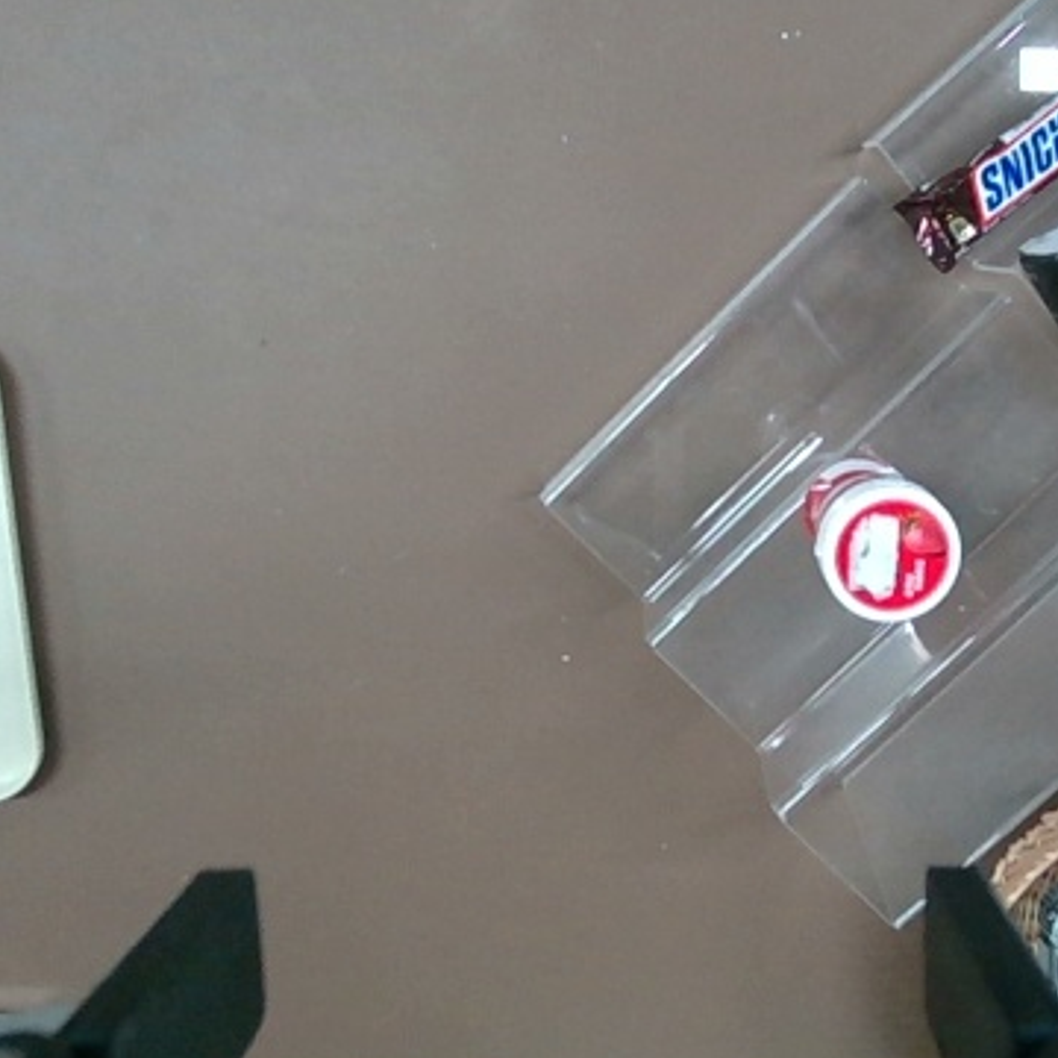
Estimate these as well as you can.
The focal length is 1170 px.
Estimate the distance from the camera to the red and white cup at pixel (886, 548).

0.411 m

